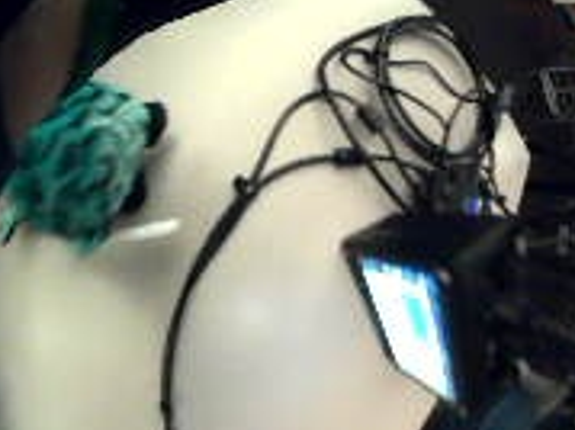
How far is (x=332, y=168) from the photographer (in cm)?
19.7

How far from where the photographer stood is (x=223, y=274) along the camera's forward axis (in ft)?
0.58

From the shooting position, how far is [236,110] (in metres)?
0.18

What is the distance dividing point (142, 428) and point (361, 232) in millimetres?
250

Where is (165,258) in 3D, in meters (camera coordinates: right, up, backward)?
(-0.082, -0.025, -0.165)

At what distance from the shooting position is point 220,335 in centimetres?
17.6

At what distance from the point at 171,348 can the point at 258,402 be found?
9.2 cm

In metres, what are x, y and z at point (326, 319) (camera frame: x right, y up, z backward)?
(0.029, -0.082, -0.195)

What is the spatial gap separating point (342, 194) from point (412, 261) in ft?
0.29

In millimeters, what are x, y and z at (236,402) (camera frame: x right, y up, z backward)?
(-49, -149, -176)

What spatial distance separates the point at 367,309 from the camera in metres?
0.19

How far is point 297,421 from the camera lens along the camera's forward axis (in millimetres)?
187

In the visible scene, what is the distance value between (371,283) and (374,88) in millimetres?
171

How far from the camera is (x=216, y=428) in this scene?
16.9 cm

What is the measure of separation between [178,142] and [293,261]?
0.12 meters

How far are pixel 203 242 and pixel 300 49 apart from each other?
16.5cm

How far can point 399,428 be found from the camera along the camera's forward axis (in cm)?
21.2

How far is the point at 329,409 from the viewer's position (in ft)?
0.64
